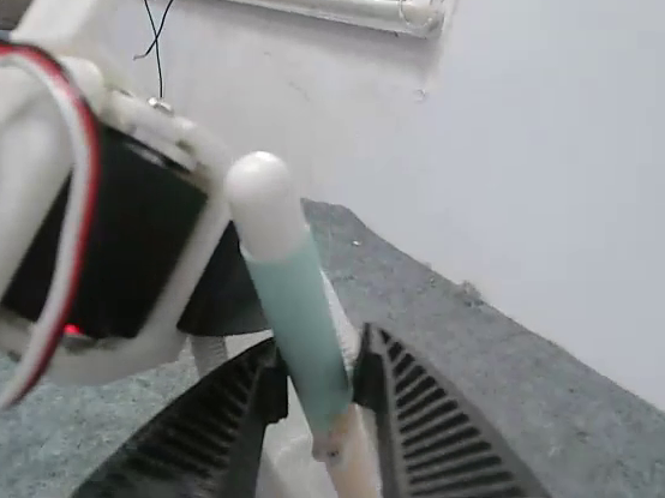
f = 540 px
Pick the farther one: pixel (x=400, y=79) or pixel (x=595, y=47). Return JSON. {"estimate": "pixel (x=400, y=79)"}
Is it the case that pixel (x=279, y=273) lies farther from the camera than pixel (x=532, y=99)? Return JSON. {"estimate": false}
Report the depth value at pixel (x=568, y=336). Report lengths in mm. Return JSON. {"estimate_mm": 504}
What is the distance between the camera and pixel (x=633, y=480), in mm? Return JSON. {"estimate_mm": 322}
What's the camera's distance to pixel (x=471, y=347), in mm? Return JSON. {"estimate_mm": 420}
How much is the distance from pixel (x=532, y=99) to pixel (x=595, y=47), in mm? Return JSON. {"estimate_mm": 70}
